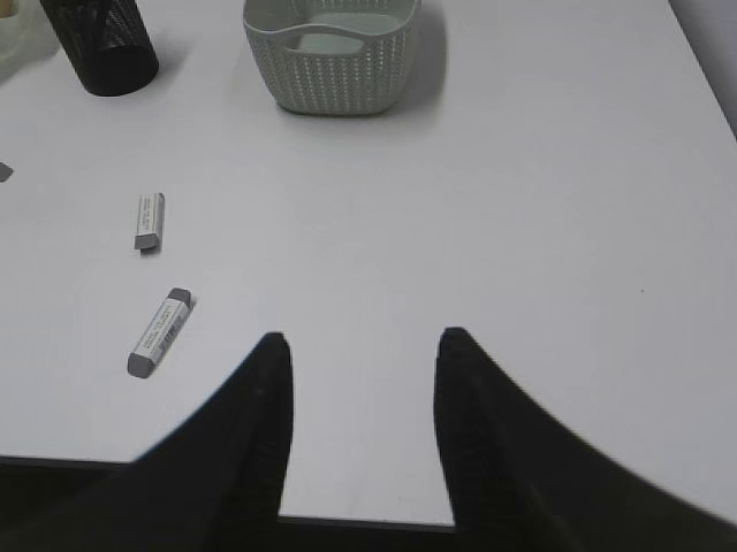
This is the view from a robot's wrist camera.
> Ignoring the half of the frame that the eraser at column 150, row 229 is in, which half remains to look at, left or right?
right
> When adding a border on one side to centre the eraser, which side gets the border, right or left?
left
